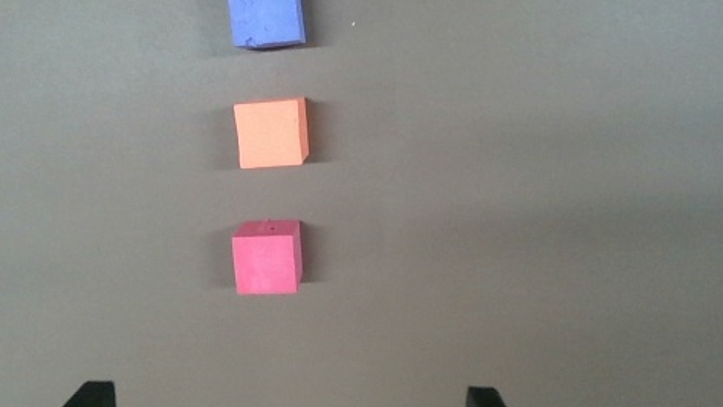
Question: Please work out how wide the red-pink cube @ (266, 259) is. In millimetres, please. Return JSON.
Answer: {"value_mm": 67}

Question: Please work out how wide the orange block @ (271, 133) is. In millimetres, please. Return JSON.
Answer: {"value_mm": 66}

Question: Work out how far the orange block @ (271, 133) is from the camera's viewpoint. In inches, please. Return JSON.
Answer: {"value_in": 21.7}

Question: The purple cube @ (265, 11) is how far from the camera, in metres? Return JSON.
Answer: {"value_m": 0.531}

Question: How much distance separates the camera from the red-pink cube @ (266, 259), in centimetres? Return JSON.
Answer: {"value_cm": 58.0}

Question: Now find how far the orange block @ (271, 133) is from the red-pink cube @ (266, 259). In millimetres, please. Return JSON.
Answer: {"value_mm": 123}

